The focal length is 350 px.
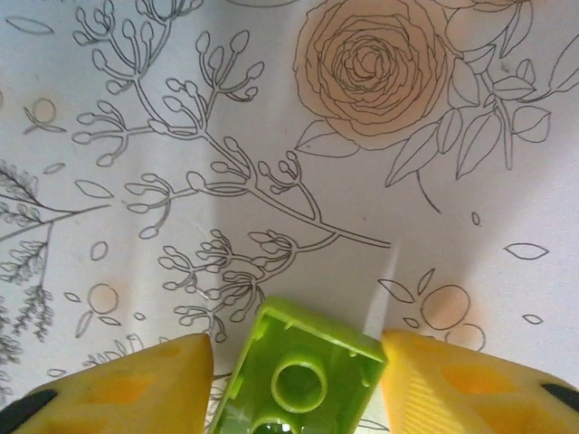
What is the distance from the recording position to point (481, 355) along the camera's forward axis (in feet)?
0.243

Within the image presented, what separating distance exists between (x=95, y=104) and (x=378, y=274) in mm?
89

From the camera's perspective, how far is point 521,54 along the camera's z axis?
8.4cm

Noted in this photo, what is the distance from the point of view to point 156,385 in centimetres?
6.5

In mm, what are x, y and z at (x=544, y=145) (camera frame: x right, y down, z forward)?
(61, -17, 85)

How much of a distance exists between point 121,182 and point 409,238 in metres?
0.078

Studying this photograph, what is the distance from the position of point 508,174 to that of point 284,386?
0.077 metres

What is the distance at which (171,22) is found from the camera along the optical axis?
0.091m

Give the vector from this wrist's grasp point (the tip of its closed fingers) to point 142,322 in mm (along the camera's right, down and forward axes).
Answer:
(-44, -6, 6)

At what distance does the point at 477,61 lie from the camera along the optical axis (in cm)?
8.5

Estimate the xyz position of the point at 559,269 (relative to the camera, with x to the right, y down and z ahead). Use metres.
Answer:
(0.067, 0.013, 0.087)

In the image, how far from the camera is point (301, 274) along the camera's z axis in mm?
94

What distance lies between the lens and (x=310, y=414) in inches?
3.56

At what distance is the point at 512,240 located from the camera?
0.088 metres

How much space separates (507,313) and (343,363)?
0.044 metres

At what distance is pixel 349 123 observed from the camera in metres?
0.089

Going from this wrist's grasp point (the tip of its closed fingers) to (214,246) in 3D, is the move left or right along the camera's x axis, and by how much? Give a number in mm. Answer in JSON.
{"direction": "left", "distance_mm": 22}

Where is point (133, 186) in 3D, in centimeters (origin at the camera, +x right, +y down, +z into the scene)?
(-4.3, -0.8, 9.6)

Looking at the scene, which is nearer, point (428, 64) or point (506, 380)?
point (506, 380)

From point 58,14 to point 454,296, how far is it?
129mm

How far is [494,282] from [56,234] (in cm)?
12.0

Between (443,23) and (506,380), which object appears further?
(443,23)

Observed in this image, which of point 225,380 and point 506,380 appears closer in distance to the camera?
point 506,380

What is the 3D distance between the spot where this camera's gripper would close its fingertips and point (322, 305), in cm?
1.4
